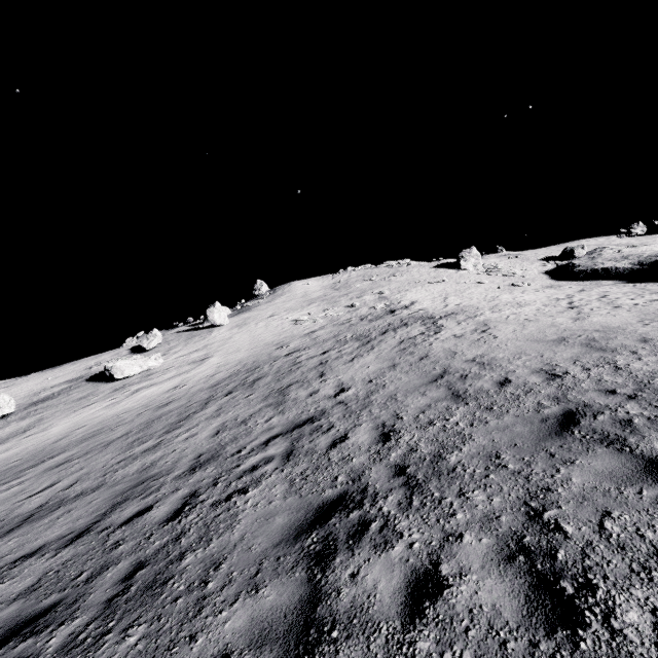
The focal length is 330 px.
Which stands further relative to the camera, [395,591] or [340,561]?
[340,561]

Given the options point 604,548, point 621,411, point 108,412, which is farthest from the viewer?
point 108,412

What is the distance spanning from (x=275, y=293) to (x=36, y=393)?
35276mm

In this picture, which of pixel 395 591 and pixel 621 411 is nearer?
pixel 395 591

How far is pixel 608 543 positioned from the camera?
296 centimetres

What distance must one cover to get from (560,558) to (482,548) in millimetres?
657

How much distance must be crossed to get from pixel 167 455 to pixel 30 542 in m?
3.25

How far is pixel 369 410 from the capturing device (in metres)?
8.34

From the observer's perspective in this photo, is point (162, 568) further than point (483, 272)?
No

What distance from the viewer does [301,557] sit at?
3922 mm

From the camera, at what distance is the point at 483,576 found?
2.99 metres

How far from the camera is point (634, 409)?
511cm

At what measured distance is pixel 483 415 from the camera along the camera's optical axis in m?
6.41

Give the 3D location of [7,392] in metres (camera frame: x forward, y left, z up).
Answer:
(27.55, 26.90, -5.29)

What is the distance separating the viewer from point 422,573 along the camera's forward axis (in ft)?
10.5

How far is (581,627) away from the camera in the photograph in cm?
236

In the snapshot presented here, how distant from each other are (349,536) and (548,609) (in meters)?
2.14

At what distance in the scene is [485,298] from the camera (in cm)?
2603

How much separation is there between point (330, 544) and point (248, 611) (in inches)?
43.2

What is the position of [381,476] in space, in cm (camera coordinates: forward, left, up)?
(527, -85, -236)

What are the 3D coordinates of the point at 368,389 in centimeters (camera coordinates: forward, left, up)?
(1013, -122, -185)

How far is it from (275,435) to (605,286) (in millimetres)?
30873

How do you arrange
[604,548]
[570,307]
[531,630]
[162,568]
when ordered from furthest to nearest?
[570,307] → [162,568] → [604,548] → [531,630]
